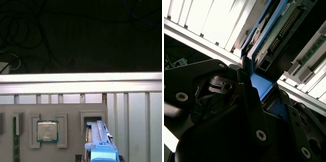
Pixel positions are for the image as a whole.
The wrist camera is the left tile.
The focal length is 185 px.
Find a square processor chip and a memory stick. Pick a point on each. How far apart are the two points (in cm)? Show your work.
Square processor chip: pixel (47, 131), depth ≈ 31.3 cm
Memory stick: pixel (15, 149), depth ≈ 31.0 cm
Difference across the image ≈ 6.1 cm
Depth difference = 31.3 - 31.0 = 0.3 cm
Total distance = sqrt(difference across the image^2 + depth difference^2) = sqrt(6.1^2 + 0.3^2) = 6.1 cm
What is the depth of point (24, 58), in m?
1.156
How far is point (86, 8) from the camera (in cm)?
116.8
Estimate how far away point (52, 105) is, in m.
0.325
